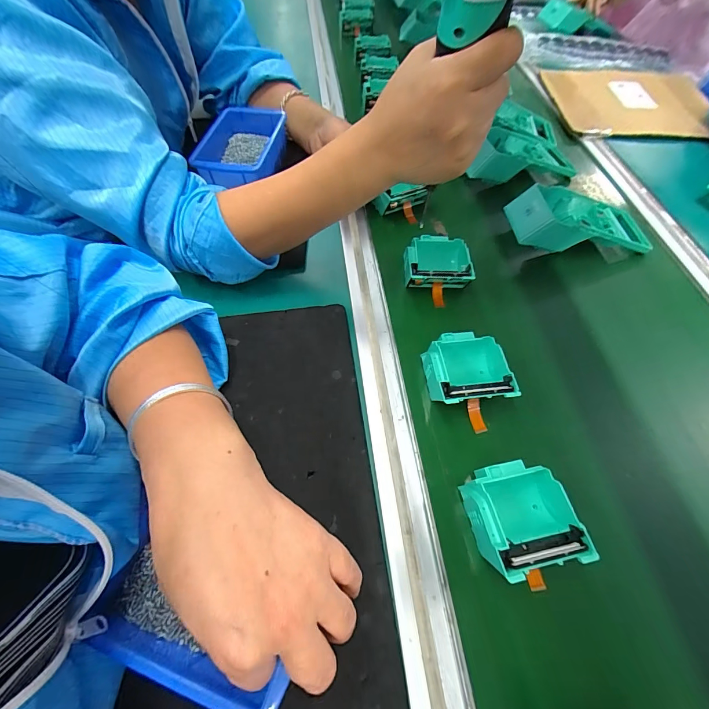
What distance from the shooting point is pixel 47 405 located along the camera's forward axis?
193 millimetres

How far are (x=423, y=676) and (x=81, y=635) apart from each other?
217 mm

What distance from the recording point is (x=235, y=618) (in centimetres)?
17.3

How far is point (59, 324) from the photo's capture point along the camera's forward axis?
22.0cm

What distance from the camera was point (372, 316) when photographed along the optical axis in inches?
15.77

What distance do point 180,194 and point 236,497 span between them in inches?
12.40

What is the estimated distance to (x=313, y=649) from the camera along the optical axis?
0.623 feet

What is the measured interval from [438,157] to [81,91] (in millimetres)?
321

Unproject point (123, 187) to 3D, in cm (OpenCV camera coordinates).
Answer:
(-22.0, -15.9, 33.1)

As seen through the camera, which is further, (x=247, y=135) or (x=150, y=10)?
(x=247, y=135)

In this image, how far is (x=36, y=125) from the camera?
300 millimetres

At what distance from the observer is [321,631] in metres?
0.195

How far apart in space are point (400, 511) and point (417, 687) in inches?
4.37

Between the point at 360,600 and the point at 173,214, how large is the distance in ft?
1.275

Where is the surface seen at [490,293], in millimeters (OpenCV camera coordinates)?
(173, -78, 442)

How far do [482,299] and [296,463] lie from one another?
0.297 metres

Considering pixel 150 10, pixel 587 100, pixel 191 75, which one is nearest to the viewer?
pixel 150 10

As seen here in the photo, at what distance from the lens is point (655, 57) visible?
0.782 m

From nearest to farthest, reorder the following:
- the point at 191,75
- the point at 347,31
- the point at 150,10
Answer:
1. the point at 150,10
2. the point at 191,75
3. the point at 347,31

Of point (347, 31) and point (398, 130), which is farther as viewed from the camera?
point (347, 31)

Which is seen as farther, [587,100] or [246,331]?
[587,100]

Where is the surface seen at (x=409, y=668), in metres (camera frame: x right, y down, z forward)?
(0.038, 0.220, 0.244)

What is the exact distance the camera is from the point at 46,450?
19.3cm
